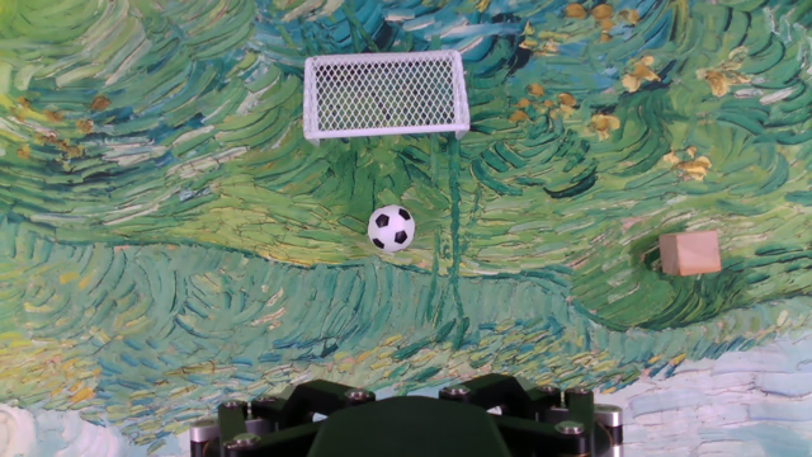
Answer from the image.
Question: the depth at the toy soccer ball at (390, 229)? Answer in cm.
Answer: It's about 41.2 cm away.

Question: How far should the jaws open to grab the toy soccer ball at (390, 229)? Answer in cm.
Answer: I'd say 3.3 cm.

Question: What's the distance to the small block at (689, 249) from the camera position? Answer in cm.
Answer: About 42.0 cm from the camera.

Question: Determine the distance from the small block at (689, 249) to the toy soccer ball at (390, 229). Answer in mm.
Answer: Best guess: 219 mm.

